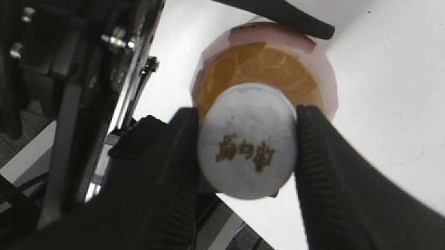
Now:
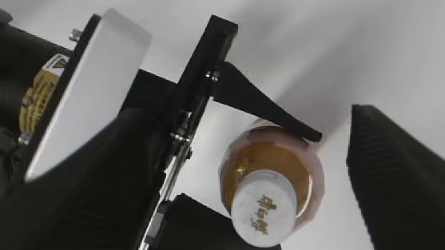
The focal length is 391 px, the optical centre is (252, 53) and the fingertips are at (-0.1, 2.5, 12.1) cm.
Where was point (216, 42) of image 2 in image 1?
out of view
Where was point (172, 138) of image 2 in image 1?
[107, 43]
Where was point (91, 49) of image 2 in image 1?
out of view
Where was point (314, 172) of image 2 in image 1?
[324, 81]
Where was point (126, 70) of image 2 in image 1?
out of view
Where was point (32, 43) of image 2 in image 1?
out of view
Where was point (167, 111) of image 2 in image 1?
[93, 1]
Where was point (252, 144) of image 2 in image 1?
[232, 48]
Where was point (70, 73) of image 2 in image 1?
out of view
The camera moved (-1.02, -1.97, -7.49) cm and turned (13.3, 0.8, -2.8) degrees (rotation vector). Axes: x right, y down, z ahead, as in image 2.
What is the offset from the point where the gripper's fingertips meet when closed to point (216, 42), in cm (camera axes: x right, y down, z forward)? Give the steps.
In image 1: out of view, so can't triangulate
Depth ≈ 24.4 cm
Right of the camera = (x − centre x) × depth ÷ focal length = (216 − 252) × 24.4 ÷ 391 = -2.2 cm
Down from the camera = (y − centre y) × depth ÷ focal length = (42 − 53) × 24.4 ÷ 391 = -0.7 cm
From the fingertips = (right, down, depth) − fingertips = (-2.2, -0.7, 24.4) − (-0.1, 2.5, 12.1) = (-2.1, -3.2, 12.3) cm
Would the fingertips close on that exact spot? no
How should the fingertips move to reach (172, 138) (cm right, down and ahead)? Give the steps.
In image 1: (107, 43)
Lens distortion: small
Without the rotation = (107, 43) rotated by (-13.3, -0.8, 2.8) degrees = (96, 128)
Disparity in x = 96 − 172 = -76 px
Pixels from centre = 96 − 252 = -156 px
Depth = (focal length × move right − pixels from centre × move ahead) ÷ disparity = (391 × (-1.02) − (-156) × (-7.49)) ÷ (-76) = (-398.82 − 1168.44) ÷ (-76) = -1567.26 ÷ (-76) = 20.6 cm
Right of the camera = (x − centre x) × depth ÷ focal length = (172 − 252) × 20.6 ÷ 391 = -4.2 cm
Down from the camera = (y − centre y) × depth ÷ focal length = (138 − 53) × 20.6 ÷ 391 = 4.5 cm
From the fingertips = (right, down, depth) − fingertips = (-4.2, 4.5, 20.6) − (-0.1, 2.5, 12.1) = (-4.1, 2.0, 8.5) cm
Would the fingertips close on that exact spot? no
